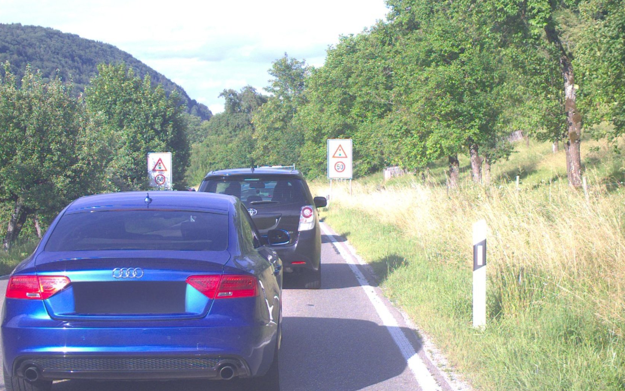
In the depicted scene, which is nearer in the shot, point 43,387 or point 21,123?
point 43,387

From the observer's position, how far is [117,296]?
7891mm

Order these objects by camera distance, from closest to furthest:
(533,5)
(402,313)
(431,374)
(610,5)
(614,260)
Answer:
(431,374), (614,260), (402,313), (610,5), (533,5)

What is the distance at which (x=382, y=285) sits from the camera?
59.9ft

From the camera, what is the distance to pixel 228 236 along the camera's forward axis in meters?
7.97

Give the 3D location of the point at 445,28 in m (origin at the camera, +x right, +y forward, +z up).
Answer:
(4.02, 39.28, 5.03)

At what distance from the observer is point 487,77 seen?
126ft

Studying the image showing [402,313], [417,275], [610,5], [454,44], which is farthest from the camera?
[454,44]

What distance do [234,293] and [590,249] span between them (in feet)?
22.1

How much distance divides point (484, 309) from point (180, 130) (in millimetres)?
63411

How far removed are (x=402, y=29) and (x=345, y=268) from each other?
82.7 feet

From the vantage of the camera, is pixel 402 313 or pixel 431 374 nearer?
pixel 431 374

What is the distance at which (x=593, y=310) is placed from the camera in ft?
35.6

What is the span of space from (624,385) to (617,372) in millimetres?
932

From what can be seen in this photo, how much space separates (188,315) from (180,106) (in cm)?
6795

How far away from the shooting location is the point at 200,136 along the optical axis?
251ft

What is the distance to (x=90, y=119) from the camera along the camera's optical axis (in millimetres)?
44241

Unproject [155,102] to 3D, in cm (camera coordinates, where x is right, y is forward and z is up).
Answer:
(-903, 7449, 532)

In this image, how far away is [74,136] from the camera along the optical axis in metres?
43.7

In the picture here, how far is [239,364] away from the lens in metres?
7.77

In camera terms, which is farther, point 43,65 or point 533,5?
point 43,65

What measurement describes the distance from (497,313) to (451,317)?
59cm

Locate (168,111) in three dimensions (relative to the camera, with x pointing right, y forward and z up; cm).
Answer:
(-831, 7461, 477)
